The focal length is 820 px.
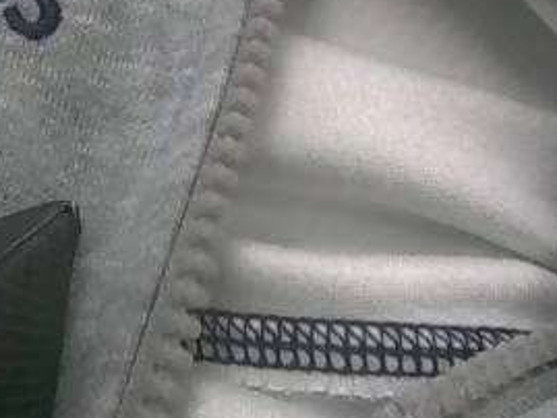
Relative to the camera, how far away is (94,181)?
0.102 meters

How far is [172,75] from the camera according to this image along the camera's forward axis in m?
0.107

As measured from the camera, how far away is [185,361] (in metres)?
0.092

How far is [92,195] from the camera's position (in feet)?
0.331

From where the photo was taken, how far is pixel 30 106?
0.101 meters

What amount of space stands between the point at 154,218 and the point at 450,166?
0.038 meters

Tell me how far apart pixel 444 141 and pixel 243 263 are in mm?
30

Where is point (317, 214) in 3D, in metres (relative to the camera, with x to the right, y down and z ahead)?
(0.005, 0.001, 0.105)

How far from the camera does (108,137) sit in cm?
10.3

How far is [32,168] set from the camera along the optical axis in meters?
0.100

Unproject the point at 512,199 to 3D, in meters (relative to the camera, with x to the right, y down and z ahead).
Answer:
(0.029, -0.001, 0.103)

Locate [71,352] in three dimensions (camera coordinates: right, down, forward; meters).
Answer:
(-0.023, 0.016, 0.091)

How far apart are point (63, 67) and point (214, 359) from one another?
0.138 feet

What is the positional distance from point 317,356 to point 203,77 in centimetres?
3.8

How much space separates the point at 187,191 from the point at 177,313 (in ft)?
0.048

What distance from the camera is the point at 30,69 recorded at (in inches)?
4.01

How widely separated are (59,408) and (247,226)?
0.031 meters

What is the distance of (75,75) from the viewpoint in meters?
0.104
